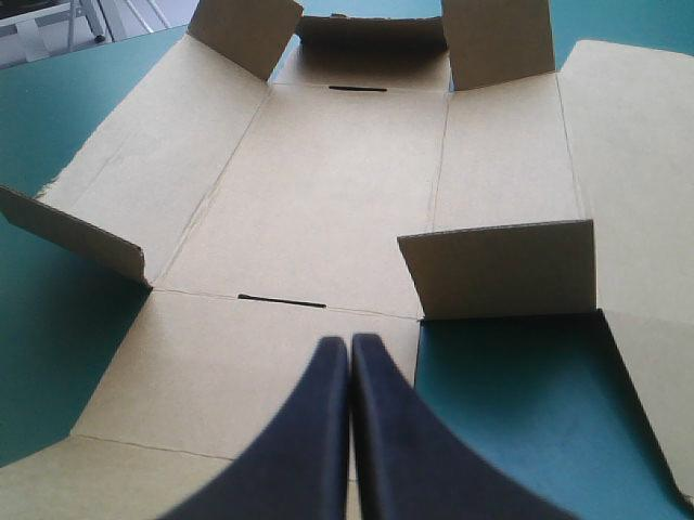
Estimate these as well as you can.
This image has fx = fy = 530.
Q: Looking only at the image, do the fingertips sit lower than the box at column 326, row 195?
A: Yes.
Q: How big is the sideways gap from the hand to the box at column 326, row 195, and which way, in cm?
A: 1.1 centimeters left, roughly.
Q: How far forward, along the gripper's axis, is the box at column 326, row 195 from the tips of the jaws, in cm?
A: Close to 30.1 centimeters.
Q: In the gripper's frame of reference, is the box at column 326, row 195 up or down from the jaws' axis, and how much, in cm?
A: It's 4.9 centimeters down in the gripper's frame.
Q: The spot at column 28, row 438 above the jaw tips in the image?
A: No.
